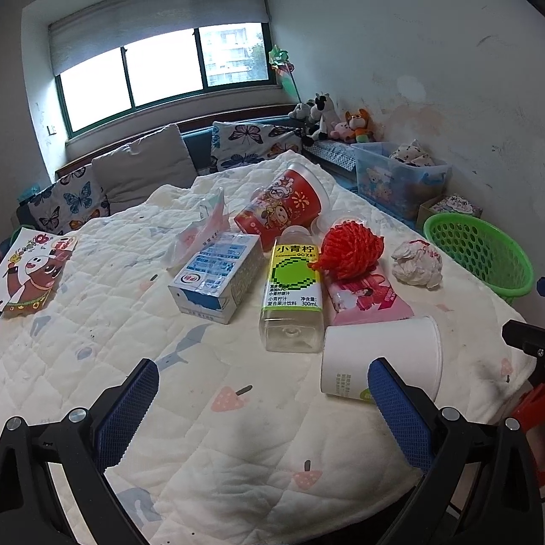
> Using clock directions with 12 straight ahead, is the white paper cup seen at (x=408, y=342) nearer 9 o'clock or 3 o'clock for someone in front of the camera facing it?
9 o'clock
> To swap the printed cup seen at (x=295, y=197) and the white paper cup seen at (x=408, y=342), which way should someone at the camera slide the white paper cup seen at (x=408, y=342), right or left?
left
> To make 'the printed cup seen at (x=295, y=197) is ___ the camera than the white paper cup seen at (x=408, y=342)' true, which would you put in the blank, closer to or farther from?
farther from
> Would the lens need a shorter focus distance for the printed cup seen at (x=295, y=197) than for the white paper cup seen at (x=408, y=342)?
no
